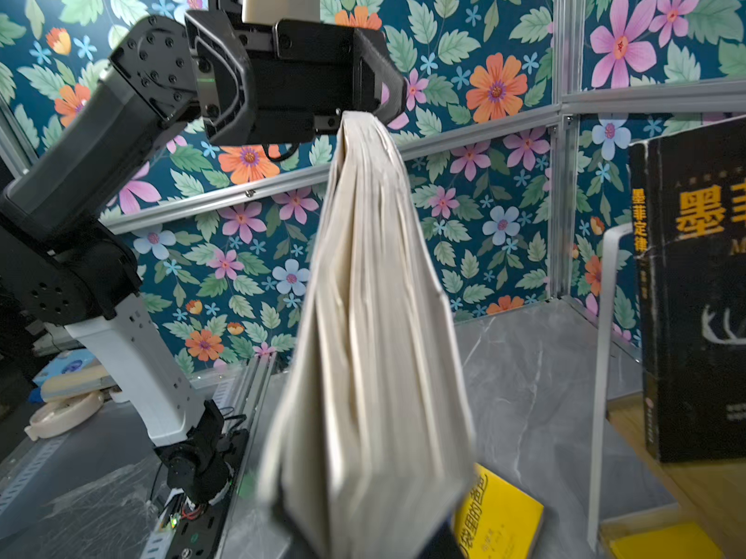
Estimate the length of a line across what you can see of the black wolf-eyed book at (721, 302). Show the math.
Real size ≈ 21.3 cm
Opposite edges: (713, 124), (728, 457)
Apparent size = √((728 − 713)² + (457 − 124)²) = 333 px
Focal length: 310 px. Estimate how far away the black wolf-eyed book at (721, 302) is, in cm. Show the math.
Depth = focal length × real size / apparent size = 310 × 21.3 / 333 = 19.8 cm
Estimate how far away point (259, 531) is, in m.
0.45
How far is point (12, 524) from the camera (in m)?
0.55
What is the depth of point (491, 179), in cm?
68.6
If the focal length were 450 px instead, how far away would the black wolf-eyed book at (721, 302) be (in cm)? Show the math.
Depth = focal length × real size / apparent size = 450 × 21.3 / 333 = 28.8 cm
